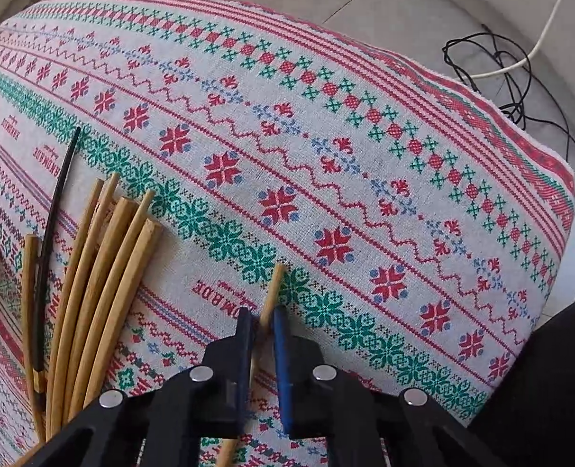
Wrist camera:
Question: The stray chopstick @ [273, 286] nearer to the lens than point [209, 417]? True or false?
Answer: False

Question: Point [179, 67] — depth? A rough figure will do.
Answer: Point [179, 67] sits about 12 centimeters away.

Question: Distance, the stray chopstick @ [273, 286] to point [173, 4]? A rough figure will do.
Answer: approx 17 centimeters

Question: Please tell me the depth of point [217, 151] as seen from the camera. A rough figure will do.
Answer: The depth is 12 centimeters.

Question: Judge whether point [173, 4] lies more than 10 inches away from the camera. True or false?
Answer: False

